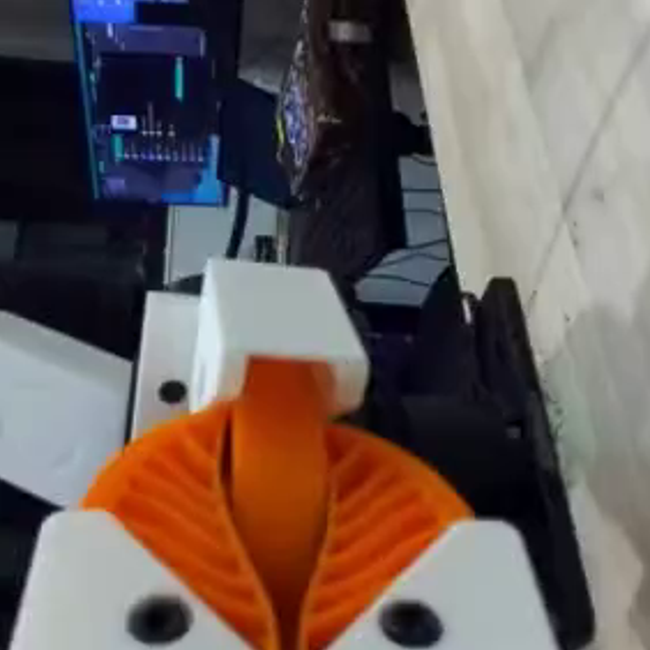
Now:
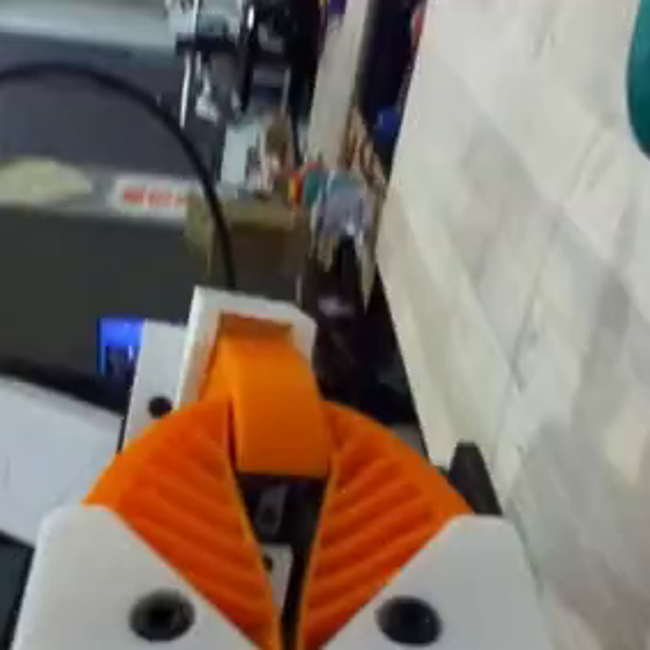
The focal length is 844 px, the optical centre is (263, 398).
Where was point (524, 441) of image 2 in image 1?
[572, 310]
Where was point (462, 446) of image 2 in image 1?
[496, 279]
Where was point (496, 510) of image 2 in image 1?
[529, 377]
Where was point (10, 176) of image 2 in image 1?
out of view
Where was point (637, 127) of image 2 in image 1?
out of view
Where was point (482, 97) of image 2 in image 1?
out of view
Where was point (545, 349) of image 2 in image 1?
[611, 212]
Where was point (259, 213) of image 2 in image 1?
out of view
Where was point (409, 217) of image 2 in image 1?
out of view
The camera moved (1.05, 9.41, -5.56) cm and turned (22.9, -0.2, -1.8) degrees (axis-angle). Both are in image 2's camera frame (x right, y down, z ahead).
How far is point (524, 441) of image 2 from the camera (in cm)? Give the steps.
Match in image 1: (572, 310)
Lens distortion: small
Without the rotation = (572, 310) rotated by (-22.9, 0.2, 1.8) degrees = (586, 666)
Disparity in y = 666 - 441 = 225 px
Pixels from centre = 666 - 398 = 268 px
Depth = (focal length * move down - pixels from centre * move ahead) / disparity = (844 * 9.41 - 268 * (-5.56)) / 225 = (7942.04 - (-1490.08)) / 225 = 9432.12 / 225 = 41.9 cm
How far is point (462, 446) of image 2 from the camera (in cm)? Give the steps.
Match in image 1: (496, 279)
Lens distortion: small
Without the rotation = (496, 279) rotated by (-22.9, 0.2, 1.8) degrees = (504, 630)
Disparity in y = 630 - 446 = 184 px
Pixels from centre = 630 - 398 = 232 px
Depth = (focal length * move down - pixels from centre * move ahead) / disparity = (844 * 9.41 - 232 * (-5.56)) / 184 = (7942.04 - (-1289.92)) / 184 = 9231.96 / 184 = 50.2 cm
